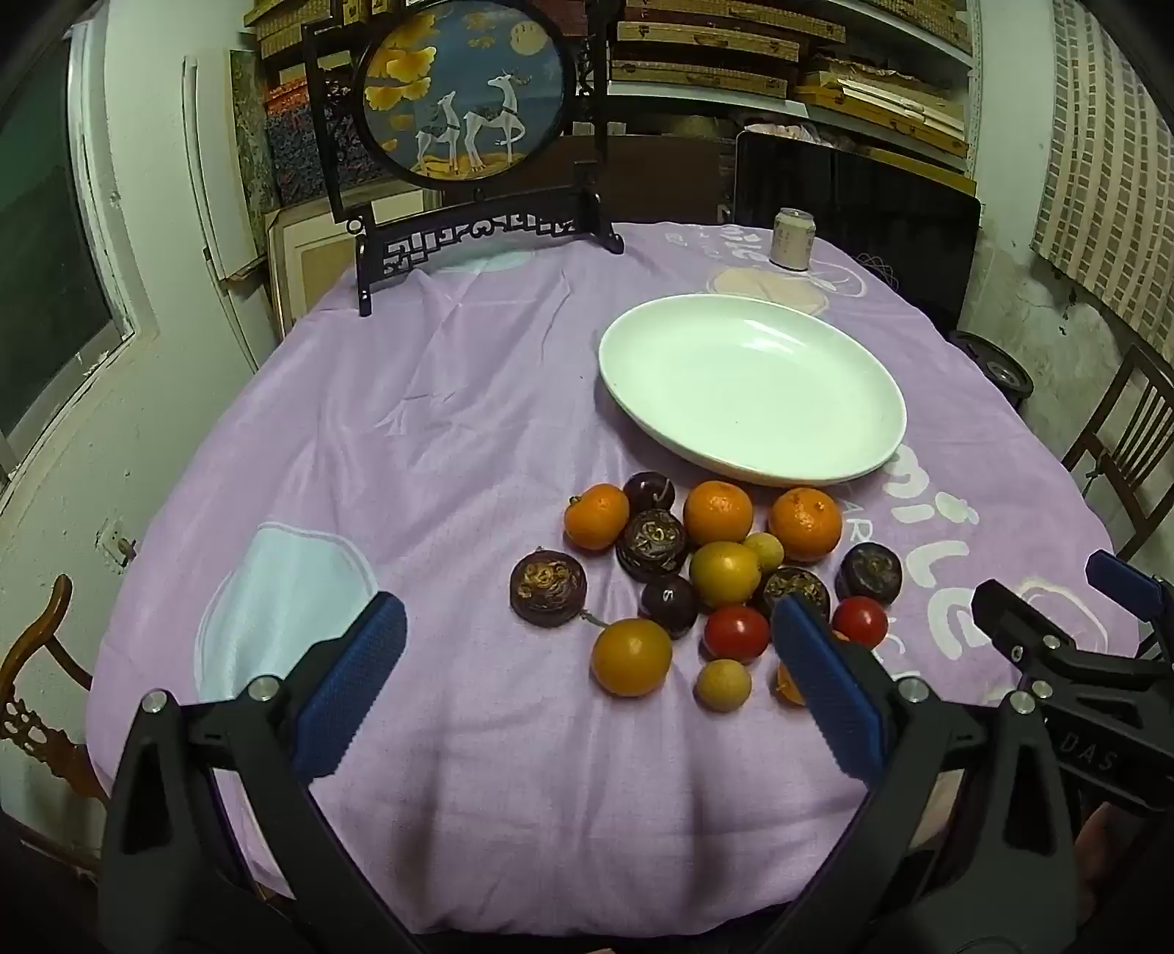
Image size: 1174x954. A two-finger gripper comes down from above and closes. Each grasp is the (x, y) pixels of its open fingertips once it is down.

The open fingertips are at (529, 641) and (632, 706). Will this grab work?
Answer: No

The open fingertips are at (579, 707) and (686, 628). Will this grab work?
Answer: Yes

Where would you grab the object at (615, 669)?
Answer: [[570, 653], [690, 671]]

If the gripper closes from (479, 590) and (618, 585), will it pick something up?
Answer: Yes

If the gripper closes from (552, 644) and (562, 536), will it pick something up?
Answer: No

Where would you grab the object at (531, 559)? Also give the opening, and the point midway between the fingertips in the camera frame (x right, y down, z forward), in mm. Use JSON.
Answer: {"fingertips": [[489, 596], [605, 576]], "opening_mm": 61, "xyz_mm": [-20, 62, 226]}

